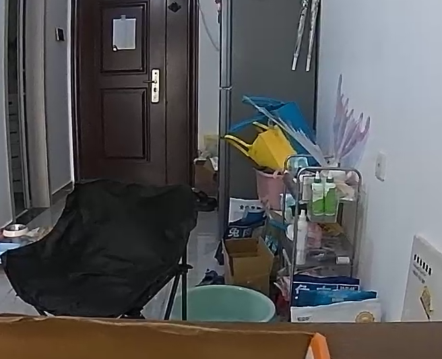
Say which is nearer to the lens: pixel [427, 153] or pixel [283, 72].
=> pixel [427, 153]
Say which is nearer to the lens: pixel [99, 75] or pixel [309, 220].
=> pixel [309, 220]
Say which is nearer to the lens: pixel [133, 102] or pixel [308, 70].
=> pixel [308, 70]
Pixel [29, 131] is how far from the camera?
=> about 379 centimeters
